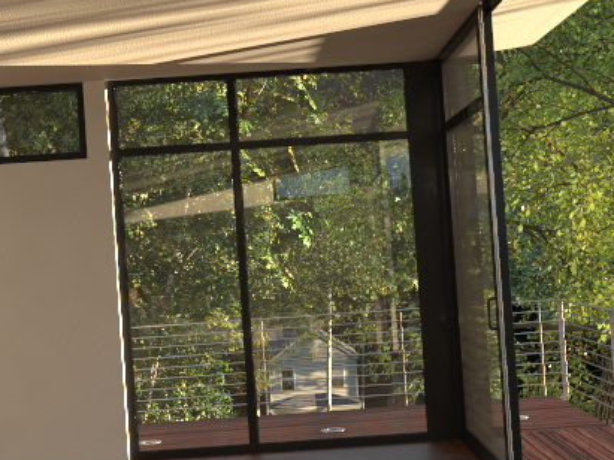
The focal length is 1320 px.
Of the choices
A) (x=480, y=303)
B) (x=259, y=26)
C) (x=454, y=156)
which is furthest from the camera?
(x=454, y=156)

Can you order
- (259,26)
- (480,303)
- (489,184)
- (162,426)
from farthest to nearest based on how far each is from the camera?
(162,426) > (480,303) > (489,184) > (259,26)

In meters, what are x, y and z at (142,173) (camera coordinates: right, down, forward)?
(-1.07, -0.37, 8.62)

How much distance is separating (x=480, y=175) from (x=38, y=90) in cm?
314

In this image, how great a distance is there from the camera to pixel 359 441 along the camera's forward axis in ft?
28.3

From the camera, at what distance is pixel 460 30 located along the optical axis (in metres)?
7.40

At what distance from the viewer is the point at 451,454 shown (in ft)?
26.4

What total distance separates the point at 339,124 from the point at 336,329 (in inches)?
52.8

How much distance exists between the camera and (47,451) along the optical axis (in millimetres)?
8479

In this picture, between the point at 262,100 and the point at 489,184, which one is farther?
the point at 262,100

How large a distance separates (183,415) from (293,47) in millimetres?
2941

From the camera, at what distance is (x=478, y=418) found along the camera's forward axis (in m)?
7.78

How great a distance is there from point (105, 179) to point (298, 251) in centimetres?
133

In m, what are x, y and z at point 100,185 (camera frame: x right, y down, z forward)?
(-1.33, -0.28, 8.51)

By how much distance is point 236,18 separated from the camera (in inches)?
219

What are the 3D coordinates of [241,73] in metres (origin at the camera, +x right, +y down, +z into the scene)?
(-0.43, -1.02, 8.64)

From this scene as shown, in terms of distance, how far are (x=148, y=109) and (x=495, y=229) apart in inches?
112

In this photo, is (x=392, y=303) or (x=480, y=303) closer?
(x=480, y=303)

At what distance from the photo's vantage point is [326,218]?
865 centimetres

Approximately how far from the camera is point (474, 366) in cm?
782

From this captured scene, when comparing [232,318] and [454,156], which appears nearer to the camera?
[454,156]

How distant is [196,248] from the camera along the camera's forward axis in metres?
8.62

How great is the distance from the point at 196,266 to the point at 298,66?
1.49 metres
